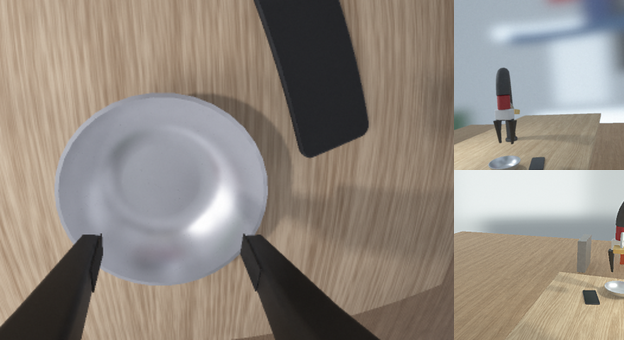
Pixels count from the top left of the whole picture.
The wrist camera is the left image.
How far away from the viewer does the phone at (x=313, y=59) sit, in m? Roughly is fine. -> 0.24 m.
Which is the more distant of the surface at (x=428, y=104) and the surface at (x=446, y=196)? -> The surface at (x=446, y=196).
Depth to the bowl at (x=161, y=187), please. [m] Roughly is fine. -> 0.26 m.
